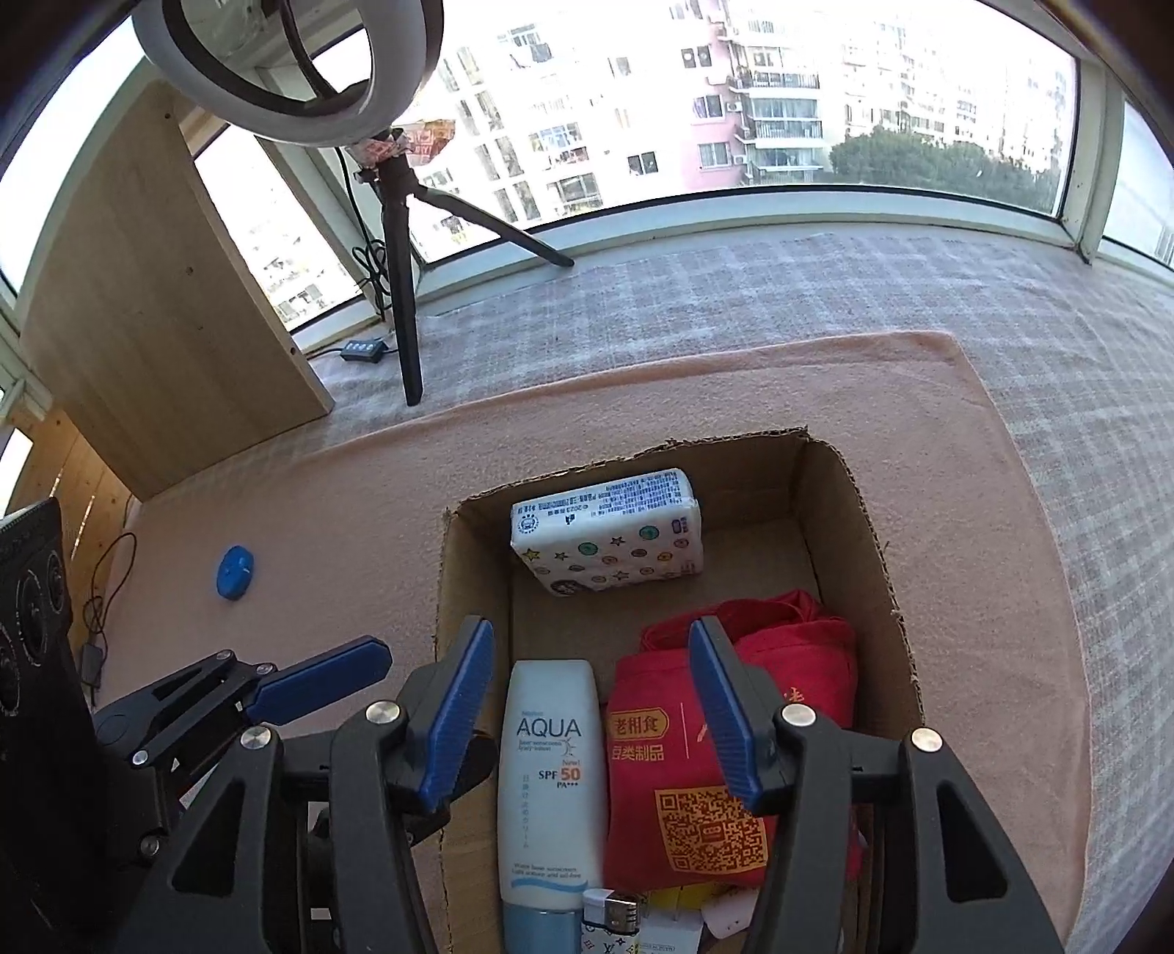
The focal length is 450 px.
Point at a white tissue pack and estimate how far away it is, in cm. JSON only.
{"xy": [625, 531], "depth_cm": 17.6}
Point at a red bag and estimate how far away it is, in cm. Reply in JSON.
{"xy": [679, 829], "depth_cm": 12.4}
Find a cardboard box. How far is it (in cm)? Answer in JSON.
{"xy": [789, 521], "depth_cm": 21.1}
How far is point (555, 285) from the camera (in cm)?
37.5
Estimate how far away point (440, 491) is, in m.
0.288
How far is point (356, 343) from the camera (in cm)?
41.3
